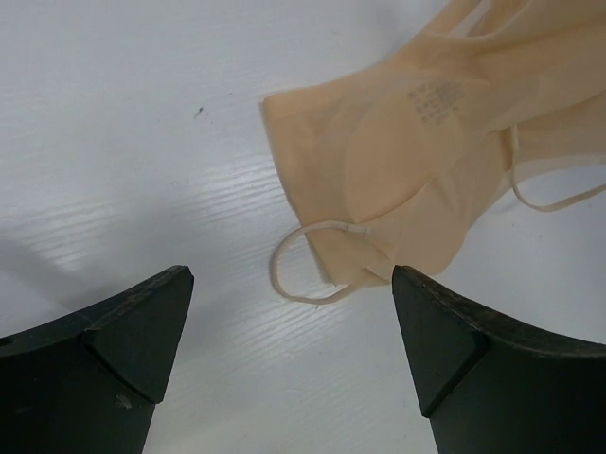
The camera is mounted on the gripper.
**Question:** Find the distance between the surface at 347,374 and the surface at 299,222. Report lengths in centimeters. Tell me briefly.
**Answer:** The distance from the surface at 347,374 to the surface at 299,222 is 11.4 centimeters.

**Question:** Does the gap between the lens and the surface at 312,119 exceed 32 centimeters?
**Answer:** no

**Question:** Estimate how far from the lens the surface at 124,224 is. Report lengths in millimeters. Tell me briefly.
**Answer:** Along the camera's viewing axis, the surface at 124,224 is 205 millimeters out.

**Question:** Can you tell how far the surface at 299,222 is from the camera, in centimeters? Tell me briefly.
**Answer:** From the lens, the surface at 299,222 is about 24.9 centimeters away.

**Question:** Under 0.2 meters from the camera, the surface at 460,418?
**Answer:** yes

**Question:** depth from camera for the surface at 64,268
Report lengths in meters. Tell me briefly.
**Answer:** The surface at 64,268 sits 0.193 meters from the camera.

